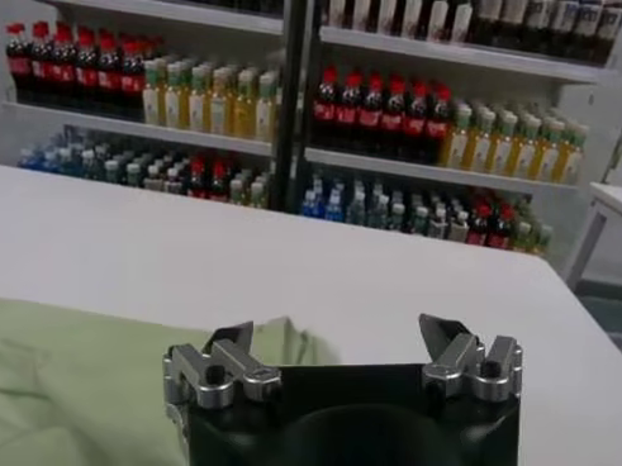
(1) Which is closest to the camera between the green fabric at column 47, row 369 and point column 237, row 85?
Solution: the green fabric at column 47, row 369
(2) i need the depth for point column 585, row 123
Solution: 128 centimetres
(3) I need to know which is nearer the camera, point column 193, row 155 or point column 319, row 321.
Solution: point column 319, row 321
